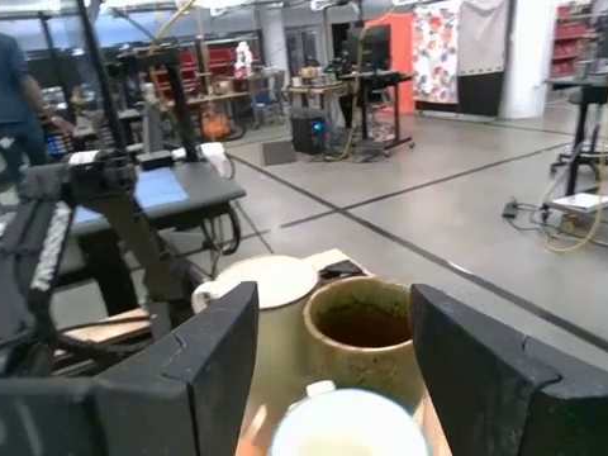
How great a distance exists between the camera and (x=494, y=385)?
0.09 metres

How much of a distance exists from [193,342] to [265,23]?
5606mm

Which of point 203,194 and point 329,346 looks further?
point 203,194

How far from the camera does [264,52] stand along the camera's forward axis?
5.18 metres

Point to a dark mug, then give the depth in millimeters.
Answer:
(359, 326), 365 millimeters

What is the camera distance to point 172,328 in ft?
0.26

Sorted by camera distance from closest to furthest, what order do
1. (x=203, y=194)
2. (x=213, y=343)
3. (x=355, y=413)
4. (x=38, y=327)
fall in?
(x=213, y=343), (x=355, y=413), (x=38, y=327), (x=203, y=194)

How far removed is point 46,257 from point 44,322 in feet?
0.21

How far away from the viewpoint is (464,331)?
0.10 m

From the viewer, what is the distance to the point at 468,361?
0.10 m

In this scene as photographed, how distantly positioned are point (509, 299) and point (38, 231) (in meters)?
2.08

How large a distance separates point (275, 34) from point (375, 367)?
5.46 meters

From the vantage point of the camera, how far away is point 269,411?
0.37 m

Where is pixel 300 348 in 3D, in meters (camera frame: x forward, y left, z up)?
(0.363, 0.003, -0.108)

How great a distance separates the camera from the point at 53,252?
37.9 centimetres

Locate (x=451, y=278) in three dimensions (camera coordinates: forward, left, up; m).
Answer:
(2.230, -0.802, -0.272)

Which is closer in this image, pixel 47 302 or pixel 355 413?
pixel 355 413

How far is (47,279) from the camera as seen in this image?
363 mm
